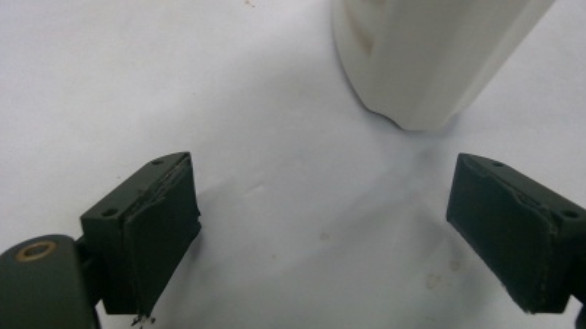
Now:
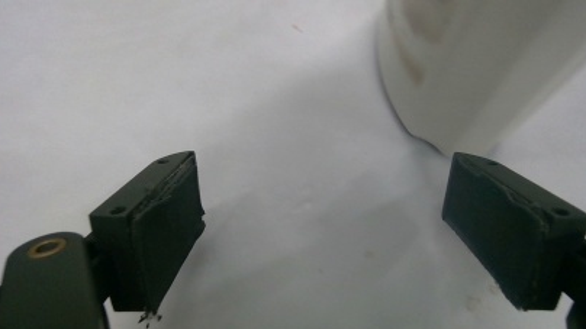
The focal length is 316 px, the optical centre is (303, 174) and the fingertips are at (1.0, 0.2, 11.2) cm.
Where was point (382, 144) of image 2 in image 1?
[340, 121]
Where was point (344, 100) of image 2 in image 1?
[299, 77]
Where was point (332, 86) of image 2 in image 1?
[287, 63]
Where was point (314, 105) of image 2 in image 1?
[268, 83]
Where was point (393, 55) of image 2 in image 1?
[345, 24]
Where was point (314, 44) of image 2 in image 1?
[267, 19]
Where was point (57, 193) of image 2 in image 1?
out of view
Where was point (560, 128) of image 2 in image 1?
[521, 97]
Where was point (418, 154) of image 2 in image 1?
[379, 130]
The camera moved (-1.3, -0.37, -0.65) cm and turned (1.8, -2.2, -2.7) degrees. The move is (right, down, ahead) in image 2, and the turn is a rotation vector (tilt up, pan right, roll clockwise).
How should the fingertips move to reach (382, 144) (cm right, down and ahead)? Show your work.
In image 1: (340, 121)
Lens distortion: small
Without the rotation = (340, 121) rotated by (-1.8, 2.2, 2.7) degrees = (354, 133)
Disparity in x = 354 - 382 = -28 px
Pixels from centre = 354 - 303 = 51 px
Depth = (focal length * move right - pixels from centre * move ahead) / disparity = (316 * (-1.3) - 51 * (-0.65)) / (-28) = (-410.8 - (-33.15)) / (-28) = -377.65 / (-28) = 13.5 cm
Right of the camera = (x - centre x) * depth / focal length = (382 - 303) * 13.5 / 316 = 3.4 cm
Down from the camera = (y - centre y) * depth / focal length = (144 - 174) * 13.5 / 316 = -1.3 cm
From the fingertips = (right, down, depth) - fingertips = (3.4, -1.3, 13.5) - (1.0, 0.2, 11.2) = (2.4, -1.5, 2.3) cm
Between the fingers? no
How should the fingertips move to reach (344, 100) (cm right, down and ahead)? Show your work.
In image 1: (299, 77)
Lens distortion: small
Without the rotation = (299, 77) rotated by (-1.8, 2.2, 2.7) degrees = (315, 88)
Disparity in x = 315 - 344 = -29 px
Pixels from centre = 315 - 303 = 12 px
Depth = (focal length * move right - pixels from centre * move ahead) / disparity = (316 * (-1.3) - 12 * (-0.65)) / (-29) = (-410.8 - (-7.8)) / (-29) = -403 / (-29) = 13.9 cm
Right of the camera = (x - centre x) * depth / focal length = (344 - 303) * 13.9 / 316 = 1.8 cm
Down from the camera = (y - centre y) * depth / focal length = (100 - 174) * 13.9 / 316 = -3.3 cm
From the fingertips = (right, down, depth) - fingertips = (1.8, -3.3, 13.9) - (1.0, 0.2, 11.2) = (0.8, -3.5, 2.7) cm
Between the fingers? no
